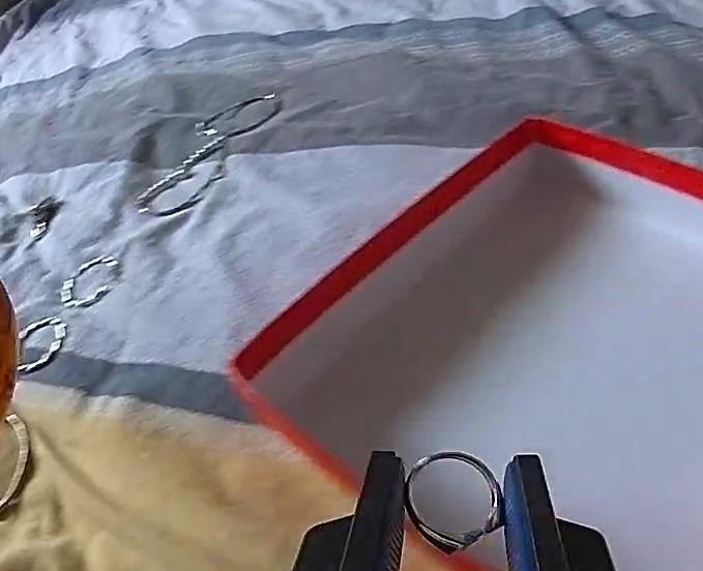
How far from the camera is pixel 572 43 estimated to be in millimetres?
479

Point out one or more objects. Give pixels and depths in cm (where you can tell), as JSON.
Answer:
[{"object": "box", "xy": [647, 169], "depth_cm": 27.6}, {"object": "small silver ring", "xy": [452, 500]}]

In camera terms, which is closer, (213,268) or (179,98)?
(213,268)

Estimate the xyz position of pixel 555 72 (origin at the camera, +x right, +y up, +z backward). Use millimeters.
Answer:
(147, 159, -438)

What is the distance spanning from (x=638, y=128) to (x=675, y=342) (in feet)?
0.57

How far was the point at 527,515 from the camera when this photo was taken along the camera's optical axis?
0.09 metres

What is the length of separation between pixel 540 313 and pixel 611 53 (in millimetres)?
290

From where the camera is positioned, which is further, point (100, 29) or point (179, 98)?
point (100, 29)

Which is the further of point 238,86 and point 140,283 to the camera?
point 238,86

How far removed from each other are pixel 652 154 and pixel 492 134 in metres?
0.13

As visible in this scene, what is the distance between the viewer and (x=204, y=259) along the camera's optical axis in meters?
0.36

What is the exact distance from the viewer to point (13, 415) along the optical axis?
1.002 ft

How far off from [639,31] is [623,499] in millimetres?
433

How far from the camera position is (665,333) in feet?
0.81

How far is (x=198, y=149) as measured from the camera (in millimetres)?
469

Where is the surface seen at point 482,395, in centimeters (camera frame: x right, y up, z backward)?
(5.2, -4.4, -25.0)

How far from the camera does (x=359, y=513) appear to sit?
0.10 metres

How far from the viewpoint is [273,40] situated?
624 mm
